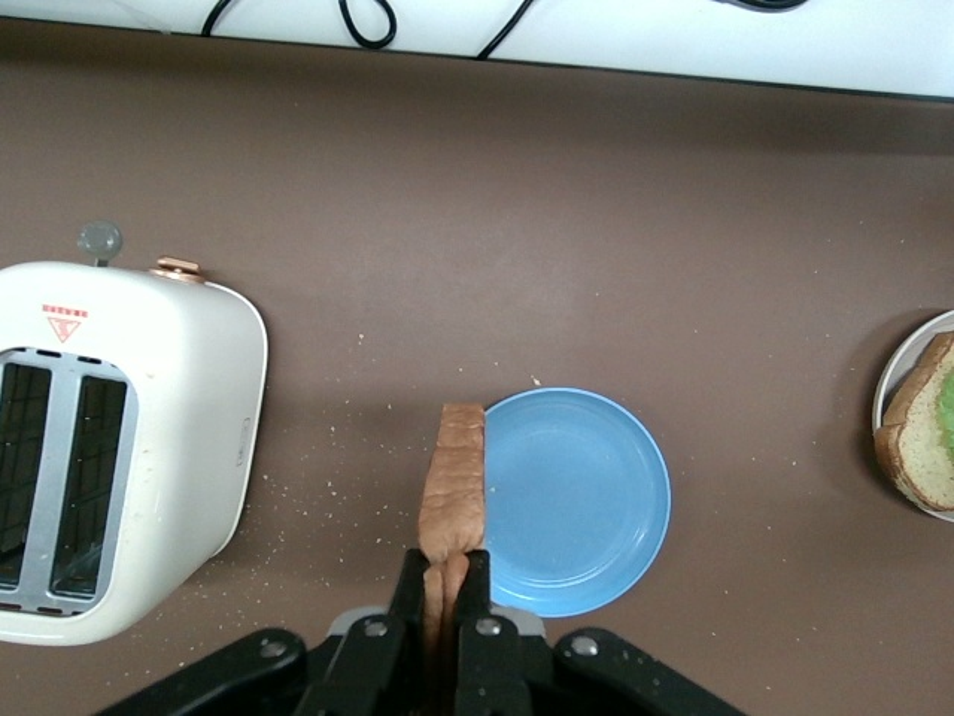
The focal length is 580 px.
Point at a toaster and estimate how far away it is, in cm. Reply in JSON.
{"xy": [134, 369], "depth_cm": 32.2}
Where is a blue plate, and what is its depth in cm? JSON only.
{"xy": [577, 478], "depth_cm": 50.6}
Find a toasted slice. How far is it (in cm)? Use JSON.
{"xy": [915, 433], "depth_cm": 51.0}
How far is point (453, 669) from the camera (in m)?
0.13
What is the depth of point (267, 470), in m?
0.49
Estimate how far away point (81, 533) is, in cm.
35.0
